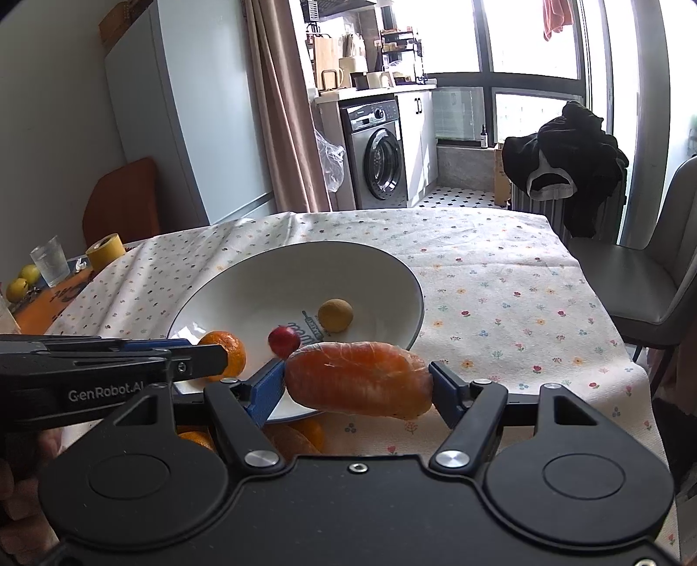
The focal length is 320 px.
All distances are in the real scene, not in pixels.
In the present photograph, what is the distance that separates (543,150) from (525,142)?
95 millimetres

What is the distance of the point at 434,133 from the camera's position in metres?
2.475

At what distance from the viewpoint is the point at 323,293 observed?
30.4 centimetres

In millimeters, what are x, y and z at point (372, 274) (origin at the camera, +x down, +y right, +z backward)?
(-11, 13, -287)

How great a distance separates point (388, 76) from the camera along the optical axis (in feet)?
5.745

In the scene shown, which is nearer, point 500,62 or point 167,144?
point 167,144

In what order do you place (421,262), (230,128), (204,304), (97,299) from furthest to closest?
(230,128), (97,299), (421,262), (204,304)

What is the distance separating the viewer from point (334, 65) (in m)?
1.447

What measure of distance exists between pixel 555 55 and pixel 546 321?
103.26 inches

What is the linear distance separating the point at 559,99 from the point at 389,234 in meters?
2.533

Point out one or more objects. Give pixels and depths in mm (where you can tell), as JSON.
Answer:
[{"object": "washing machine", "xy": [379, 155], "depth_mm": 1795}, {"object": "glass", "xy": [50, 260]}, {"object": "yellow tape roll", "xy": [103, 249], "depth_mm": 464}]

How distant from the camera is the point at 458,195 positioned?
2.506 metres

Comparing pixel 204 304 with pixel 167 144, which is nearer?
pixel 204 304

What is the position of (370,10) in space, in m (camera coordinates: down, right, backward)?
(-2.377, 0.116, -2.028)

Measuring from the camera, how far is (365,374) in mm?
132

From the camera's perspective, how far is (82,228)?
0.979m

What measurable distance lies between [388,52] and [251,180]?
2031mm

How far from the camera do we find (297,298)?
307mm
